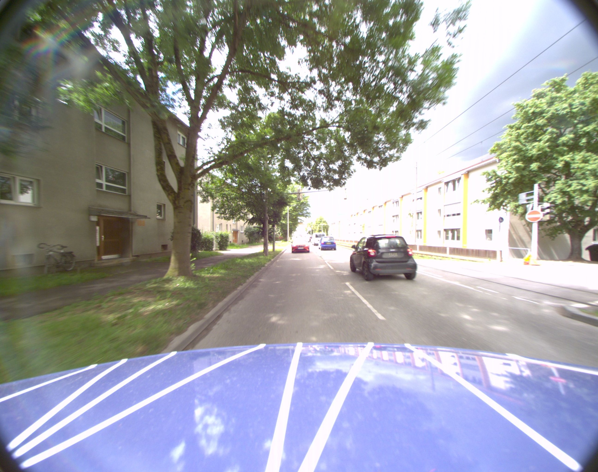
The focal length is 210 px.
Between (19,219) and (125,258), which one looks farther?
(125,258)

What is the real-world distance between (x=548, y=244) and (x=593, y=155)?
714cm

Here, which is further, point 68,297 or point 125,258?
point 125,258

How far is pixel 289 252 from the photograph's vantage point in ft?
71.5

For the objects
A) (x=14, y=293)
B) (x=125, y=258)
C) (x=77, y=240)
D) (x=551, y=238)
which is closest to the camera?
(x=14, y=293)

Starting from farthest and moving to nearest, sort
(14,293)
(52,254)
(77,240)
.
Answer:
(77,240), (52,254), (14,293)

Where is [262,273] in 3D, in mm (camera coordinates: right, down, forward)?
(-1651, 1519, 9176)

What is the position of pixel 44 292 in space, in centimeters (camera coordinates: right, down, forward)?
(-696, 148, 573)

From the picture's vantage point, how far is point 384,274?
20.4 feet

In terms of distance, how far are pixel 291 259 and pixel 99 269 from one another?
396 inches

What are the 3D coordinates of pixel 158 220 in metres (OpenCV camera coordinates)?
(-8.79, -1.10, 13.05)

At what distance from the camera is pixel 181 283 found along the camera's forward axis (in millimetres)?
5931

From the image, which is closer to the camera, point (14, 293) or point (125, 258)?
point (14, 293)

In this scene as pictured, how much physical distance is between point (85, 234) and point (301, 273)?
9463 millimetres

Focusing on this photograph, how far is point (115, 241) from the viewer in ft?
35.7

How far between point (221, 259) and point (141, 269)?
4651 millimetres

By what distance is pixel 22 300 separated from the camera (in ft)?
17.1

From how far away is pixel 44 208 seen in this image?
7701 millimetres

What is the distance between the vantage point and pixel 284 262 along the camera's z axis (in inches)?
521

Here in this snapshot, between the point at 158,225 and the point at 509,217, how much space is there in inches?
1018

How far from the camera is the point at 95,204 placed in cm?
955

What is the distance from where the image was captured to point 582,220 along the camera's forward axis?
13833mm

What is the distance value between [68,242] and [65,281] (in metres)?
2.68
